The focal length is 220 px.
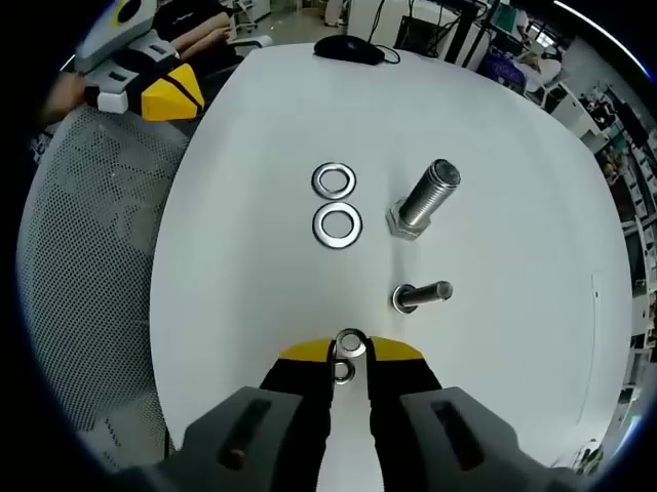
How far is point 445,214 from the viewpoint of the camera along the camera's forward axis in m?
0.170

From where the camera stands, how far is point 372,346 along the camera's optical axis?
95 mm

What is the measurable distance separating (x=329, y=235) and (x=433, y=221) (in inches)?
3.38

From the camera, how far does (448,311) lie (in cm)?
14.5

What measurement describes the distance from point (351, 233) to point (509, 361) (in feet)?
0.622

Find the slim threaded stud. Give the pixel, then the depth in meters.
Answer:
(419, 296), 0.108 meters

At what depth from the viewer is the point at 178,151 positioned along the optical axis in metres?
0.172

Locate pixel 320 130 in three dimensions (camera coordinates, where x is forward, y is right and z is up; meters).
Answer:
(0.188, -0.022, 0.109)

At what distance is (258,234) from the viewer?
0.152 m

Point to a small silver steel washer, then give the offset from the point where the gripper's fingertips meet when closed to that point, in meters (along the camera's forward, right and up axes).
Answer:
(349, 343), offset (-0.003, -0.007, -0.007)

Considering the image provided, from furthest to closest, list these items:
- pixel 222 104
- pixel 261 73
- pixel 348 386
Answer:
pixel 261 73, pixel 222 104, pixel 348 386

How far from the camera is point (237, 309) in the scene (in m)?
0.134

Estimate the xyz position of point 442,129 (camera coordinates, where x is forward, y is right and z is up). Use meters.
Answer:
(0.206, 0.116, 0.133)

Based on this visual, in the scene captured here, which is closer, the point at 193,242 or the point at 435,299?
the point at 435,299

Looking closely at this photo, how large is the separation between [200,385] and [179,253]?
10.8cm

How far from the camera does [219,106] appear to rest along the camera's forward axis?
0.198 meters

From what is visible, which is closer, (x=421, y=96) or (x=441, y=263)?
(x=441, y=263)

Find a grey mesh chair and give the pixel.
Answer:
(92, 277)

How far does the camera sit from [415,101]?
0.719 feet

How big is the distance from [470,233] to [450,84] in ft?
0.912

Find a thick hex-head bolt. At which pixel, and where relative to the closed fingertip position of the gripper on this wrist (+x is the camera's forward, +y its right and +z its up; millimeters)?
[421,199], offset (-9, 34, 81)
